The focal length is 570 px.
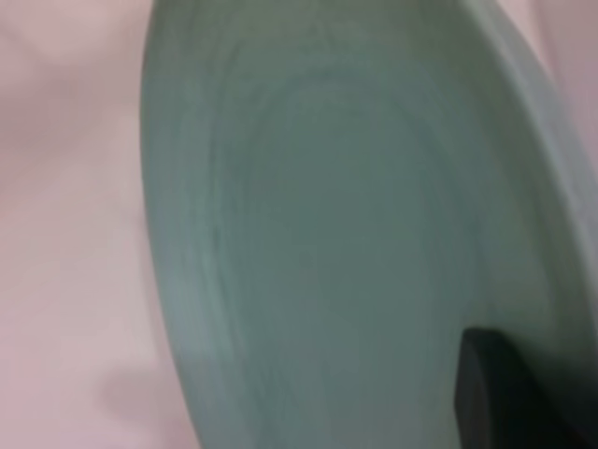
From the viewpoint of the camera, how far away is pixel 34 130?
39.5 cm

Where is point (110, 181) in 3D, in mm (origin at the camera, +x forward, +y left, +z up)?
(401, 128, 34)

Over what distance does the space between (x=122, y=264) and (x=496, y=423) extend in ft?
1.10

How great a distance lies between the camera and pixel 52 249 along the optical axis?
14.90 inches

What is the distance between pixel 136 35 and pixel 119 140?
87 mm

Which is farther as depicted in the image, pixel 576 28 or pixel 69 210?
pixel 576 28

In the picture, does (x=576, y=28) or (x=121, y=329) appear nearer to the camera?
(x=121, y=329)

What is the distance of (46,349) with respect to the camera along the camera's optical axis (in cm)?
36.3

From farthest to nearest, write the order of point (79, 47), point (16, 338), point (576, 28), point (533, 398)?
point (576, 28) → point (79, 47) → point (16, 338) → point (533, 398)

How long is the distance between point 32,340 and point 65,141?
0.14m

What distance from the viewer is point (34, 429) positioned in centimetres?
35.0

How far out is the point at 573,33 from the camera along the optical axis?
0.54m

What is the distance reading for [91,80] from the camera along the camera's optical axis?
0.41 meters

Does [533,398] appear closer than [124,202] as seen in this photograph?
Yes

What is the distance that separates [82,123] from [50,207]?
0.07 meters

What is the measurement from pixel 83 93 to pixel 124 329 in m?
0.17

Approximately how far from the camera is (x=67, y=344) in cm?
36.7

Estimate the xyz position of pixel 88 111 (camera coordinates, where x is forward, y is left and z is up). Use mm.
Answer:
(409, 147, 84)

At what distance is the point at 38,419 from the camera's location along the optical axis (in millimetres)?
352

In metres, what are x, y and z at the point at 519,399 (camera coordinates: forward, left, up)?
(0.095, -0.037, -0.028)

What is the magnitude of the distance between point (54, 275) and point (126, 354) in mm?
70

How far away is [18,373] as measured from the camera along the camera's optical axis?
1.163 feet

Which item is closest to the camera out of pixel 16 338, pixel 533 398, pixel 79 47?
pixel 533 398
